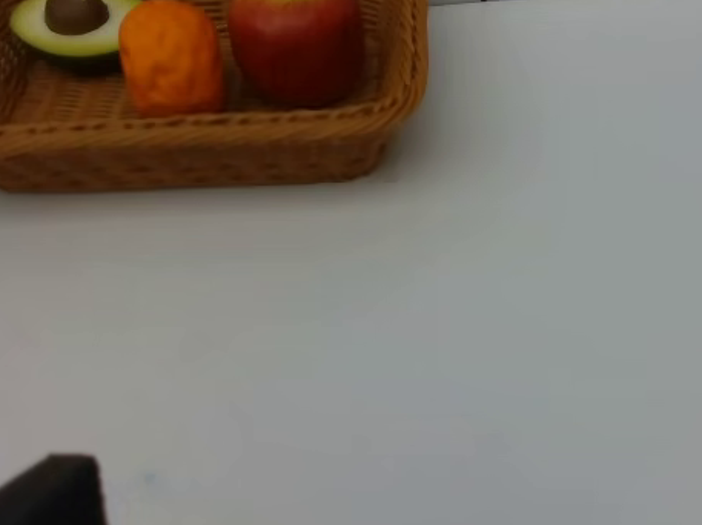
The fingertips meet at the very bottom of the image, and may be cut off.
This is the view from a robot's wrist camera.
Is the fingertip distance to the light basket near (189, 157) shorter than 29cm? Yes or no? Answer: no
